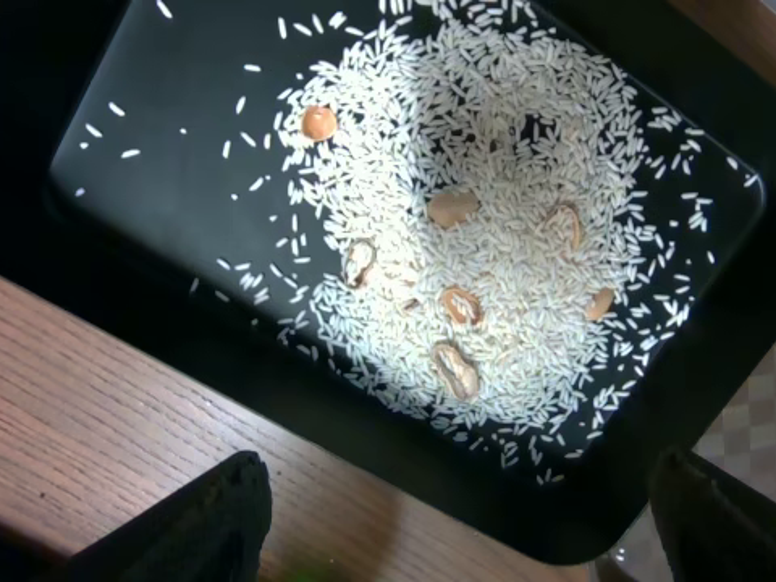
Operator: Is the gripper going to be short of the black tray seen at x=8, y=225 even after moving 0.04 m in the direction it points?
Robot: Yes.
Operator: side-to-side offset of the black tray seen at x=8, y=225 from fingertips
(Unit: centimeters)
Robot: Left: 15.5 cm.
